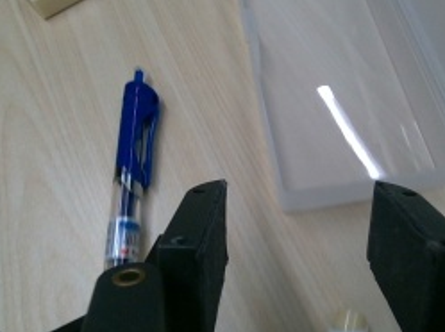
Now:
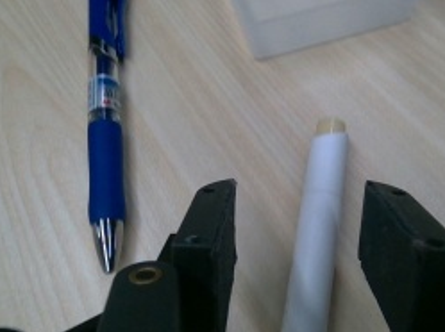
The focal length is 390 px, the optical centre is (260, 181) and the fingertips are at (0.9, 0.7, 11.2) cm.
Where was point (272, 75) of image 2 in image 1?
[296, 231]
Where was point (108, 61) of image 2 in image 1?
[132, 198]
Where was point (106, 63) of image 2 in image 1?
[130, 200]
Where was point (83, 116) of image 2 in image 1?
[99, 254]
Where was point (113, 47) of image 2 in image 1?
[139, 180]
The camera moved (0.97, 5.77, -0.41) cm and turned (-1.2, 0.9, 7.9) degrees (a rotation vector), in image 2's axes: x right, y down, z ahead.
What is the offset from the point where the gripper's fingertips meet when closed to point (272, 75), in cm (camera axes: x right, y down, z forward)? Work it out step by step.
In image 1: (296, 231)
Lens distortion: small
With the camera's turn undone = (296, 231) rotated by (1.2, -0.9, -7.9) degrees = (296, 218)
Parallax in y = 218 − 75 = 143 px
Pixels from centre = 218 − 181 = 37 px
Depth = (focal length × move down − pixels from centre × move ahead) ÷ parallax = (390 × 5.77 − 37 × (-0.41)) ÷ 143 = (2250.3 − (-15.17)) ÷ 143 = 2265.47 ÷ 143 = 15.8 cm
Right of the camera = (x − centre x) × depth ÷ focal length = (272 − 260) × 15.8 ÷ 390 = 0.5 cm
Down from the camera = (y − centre y) × depth ÷ focal length = (75 − 181) × 15.8 ÷ 390 = -4.3 cm
Offset = (right, down, depth) − fingertips = (0.5, -4.3, 15.8) − (0.9, 0.7, 11.2) = (-0.4, -5.0, 4.6) cm
Between the fingers? no
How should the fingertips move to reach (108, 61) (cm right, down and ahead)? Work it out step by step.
In image 1: (132, 198)
Lens distortion: small
With the camera's turn undone = (132, 198) rotated by (1.2, -0.9, -7.9) degrees = (128, 208)
Parallax in y = 208 − 61 = 147 px
Pixels from centre = 208 − 181 = 27 px
Depth = (focal length × move down − pixels from centre × move ahead) ÷ parallax = (390 × 5.77 − 27 × (-0.41)) ÷ 147 = (2250.3 − (-11.07)) ÷ 147 = 2261.37 ÷ 147 = 15.4 cm
Right of the camera = (x − centre x) × depth ÷ focal length = (108 − 260) × 15.4 ÷ 390 = -6.0 cm
Down from the camera = (y − centre y) × depth ÷ focal length = (61 − 181) × 15.4 ÷ 390 = -4.7 cm
Offset = (right, down, depth) − fingertips = (-6.0, -4.7, 15.4) − (0.9, 0.7, 11.2) = (-6.9, -5.4, 4.2) cm
Between the fingers? no
